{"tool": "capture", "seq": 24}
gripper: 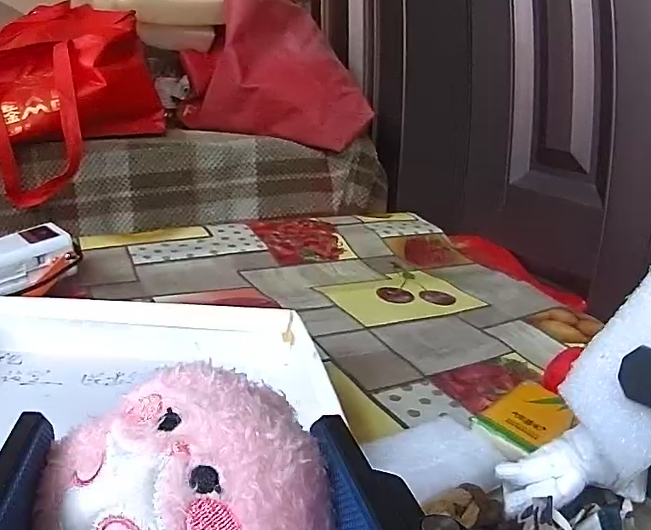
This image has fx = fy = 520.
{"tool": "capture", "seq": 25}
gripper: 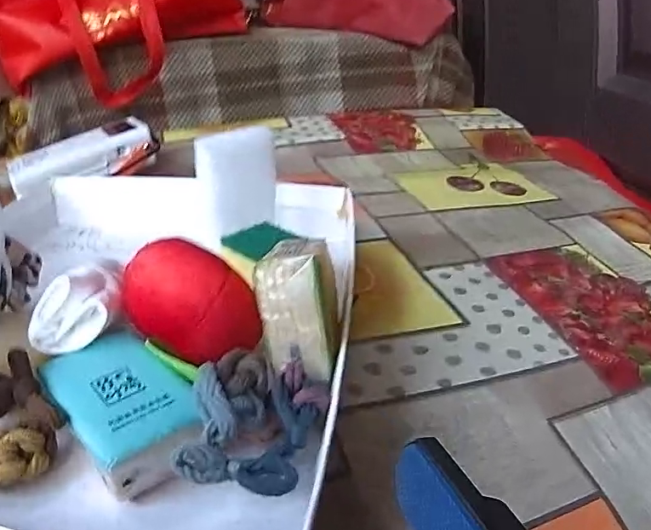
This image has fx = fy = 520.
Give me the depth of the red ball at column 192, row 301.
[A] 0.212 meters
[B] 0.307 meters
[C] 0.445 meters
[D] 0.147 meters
[A]
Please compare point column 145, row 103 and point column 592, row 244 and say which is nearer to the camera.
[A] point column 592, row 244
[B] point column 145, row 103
[A]
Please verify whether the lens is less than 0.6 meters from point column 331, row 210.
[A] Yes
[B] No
[A]
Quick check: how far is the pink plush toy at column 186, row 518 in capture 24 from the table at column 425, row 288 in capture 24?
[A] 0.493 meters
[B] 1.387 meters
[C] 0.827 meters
[A]
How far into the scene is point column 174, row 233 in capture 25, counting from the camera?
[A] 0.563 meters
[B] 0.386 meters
[B]
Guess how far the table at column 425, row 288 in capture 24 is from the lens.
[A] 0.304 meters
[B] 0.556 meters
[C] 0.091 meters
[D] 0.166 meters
[B]
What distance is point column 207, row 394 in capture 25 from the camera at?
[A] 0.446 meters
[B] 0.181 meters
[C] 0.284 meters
[B]
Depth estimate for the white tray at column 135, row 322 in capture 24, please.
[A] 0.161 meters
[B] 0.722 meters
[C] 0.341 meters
[C]
